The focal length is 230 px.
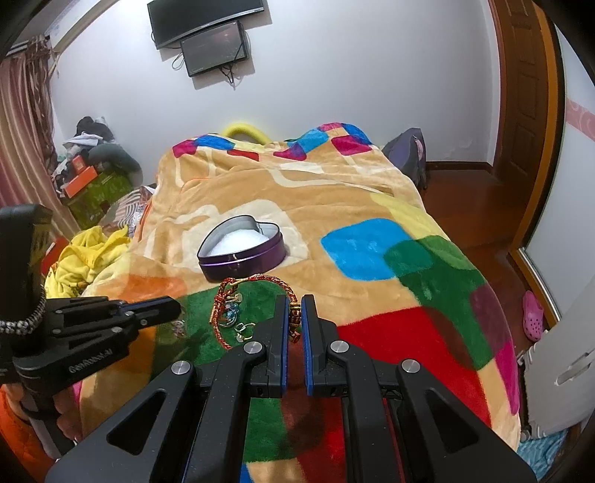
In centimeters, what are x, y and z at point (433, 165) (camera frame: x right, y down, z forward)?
(114.6, -64.2, 149.9)

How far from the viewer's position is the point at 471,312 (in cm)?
15.9

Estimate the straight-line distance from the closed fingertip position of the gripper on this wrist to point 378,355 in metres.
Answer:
0.080

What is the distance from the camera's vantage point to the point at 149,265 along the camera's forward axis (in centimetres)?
27.1

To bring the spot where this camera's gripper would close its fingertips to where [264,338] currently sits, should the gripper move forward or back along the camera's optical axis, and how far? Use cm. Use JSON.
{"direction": "back", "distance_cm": 4.3}

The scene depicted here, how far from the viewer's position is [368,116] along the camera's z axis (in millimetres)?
1293

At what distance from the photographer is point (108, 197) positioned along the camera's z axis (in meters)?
1.285

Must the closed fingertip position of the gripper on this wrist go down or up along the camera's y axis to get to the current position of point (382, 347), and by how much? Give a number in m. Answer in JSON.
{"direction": "down", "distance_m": 0.040}

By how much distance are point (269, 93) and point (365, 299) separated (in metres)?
1.457

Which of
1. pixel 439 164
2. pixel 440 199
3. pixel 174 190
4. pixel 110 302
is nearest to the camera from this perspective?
pixel 110 302

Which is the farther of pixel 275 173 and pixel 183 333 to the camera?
pixel 275 173

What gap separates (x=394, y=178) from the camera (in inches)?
20.45

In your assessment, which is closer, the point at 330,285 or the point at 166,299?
the point at 166,299

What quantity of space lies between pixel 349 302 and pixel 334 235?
10.7 cm

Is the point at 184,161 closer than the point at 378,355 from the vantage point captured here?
No

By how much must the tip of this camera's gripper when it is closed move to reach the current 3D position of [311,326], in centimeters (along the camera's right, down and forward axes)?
(0.8, -0.3, -3.9)

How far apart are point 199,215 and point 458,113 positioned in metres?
1.896

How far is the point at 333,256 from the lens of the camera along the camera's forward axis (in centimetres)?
24.6

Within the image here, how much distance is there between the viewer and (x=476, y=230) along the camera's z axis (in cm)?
100.4

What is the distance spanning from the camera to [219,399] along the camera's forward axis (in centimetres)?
5.2

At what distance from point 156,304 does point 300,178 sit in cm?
32.2

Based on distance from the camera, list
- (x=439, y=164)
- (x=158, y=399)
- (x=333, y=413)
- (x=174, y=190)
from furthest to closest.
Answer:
(x=439, y=164)
(x=174, y=190)
(x=333, y=413)
(x=158, y=399)

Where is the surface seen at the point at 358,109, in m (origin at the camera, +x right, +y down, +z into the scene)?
(0.451, -0.896, 1.267)

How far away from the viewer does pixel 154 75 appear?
1043 millimetres

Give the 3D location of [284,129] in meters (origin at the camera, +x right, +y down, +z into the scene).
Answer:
(-0.037, -0.772, 1.385)

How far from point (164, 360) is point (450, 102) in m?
1.979

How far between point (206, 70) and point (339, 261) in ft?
4.828
